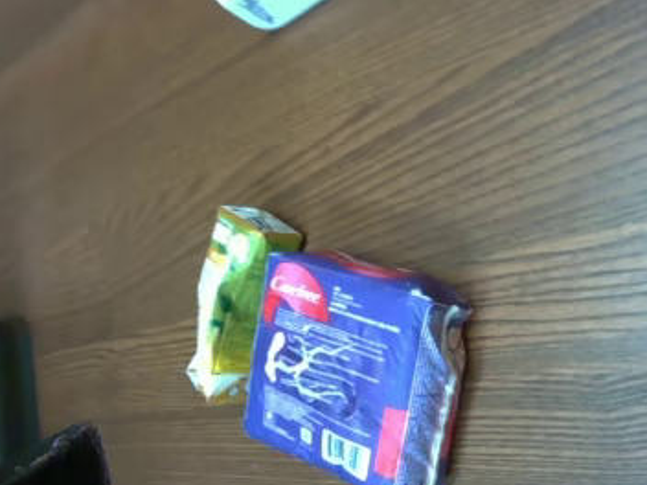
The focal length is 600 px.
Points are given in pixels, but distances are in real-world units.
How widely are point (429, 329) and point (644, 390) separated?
0.110 m

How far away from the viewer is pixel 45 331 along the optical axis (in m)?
0.691

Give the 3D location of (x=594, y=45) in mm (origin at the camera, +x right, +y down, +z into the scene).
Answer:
(147, -107, 306)

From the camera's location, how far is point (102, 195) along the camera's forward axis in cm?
63.2

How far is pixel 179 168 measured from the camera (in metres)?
0.547

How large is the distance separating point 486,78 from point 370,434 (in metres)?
0.216

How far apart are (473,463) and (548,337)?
0.088 m

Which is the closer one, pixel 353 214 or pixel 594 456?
pixel 594 456

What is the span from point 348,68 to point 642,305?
0.253m

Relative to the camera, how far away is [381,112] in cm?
40.0

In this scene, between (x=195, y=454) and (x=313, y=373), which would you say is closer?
(x=313, y=373)

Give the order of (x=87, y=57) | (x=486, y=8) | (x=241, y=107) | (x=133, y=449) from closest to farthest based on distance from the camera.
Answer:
(x=486, y=8) < (x=241, y=107) < (x=133, y=449) < (x=87, y=57)

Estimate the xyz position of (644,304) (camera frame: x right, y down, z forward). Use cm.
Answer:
(16.1, 3.1, 28.1)

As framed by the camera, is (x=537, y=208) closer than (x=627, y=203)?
No

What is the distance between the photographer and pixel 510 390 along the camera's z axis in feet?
1.070

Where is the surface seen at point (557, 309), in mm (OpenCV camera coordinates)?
(127, 36, 310)

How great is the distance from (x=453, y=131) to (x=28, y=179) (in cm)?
57.3

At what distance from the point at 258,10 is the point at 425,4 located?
0.131 metres

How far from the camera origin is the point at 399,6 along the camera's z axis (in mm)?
396

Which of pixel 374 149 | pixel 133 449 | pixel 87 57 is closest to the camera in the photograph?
pixel 374 149

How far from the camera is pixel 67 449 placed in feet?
0.293

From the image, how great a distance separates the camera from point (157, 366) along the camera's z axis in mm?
550

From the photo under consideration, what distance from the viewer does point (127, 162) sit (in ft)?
1.986
